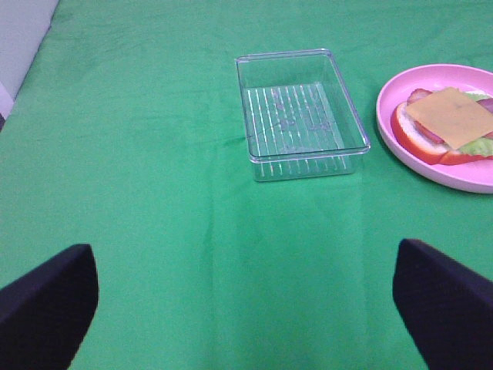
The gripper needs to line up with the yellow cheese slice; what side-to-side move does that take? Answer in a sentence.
The left-right offset of the yellow cheese slice with respect to the end effector is 26 centimeters to the right.

